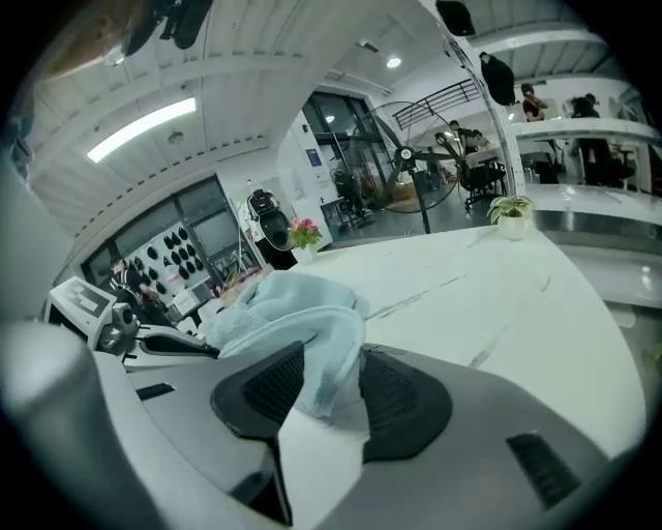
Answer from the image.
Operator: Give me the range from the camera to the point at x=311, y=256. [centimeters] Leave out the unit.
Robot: 51.9
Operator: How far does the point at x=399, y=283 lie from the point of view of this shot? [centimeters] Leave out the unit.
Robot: 23.4
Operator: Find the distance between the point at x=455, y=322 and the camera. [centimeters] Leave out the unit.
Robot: 13.0
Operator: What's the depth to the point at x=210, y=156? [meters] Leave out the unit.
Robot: 2.064
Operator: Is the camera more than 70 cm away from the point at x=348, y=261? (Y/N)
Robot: N.
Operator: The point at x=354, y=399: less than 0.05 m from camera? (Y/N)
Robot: N.
